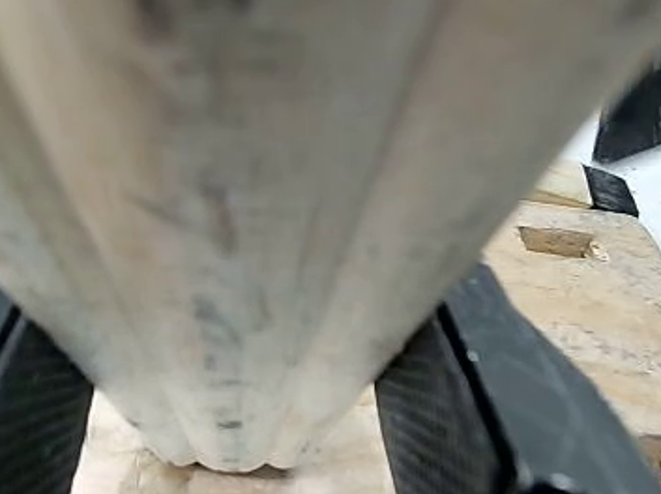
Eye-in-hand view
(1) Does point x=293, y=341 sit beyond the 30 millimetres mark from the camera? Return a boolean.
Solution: true
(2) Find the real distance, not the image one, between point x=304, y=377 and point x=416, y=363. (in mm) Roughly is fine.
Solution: 13
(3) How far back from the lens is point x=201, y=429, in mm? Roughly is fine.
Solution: 88
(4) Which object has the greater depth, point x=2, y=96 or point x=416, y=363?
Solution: point x=416, y=363
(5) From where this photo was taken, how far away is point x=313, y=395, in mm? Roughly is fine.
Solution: 78
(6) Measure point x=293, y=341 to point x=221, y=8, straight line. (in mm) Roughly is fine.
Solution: 40
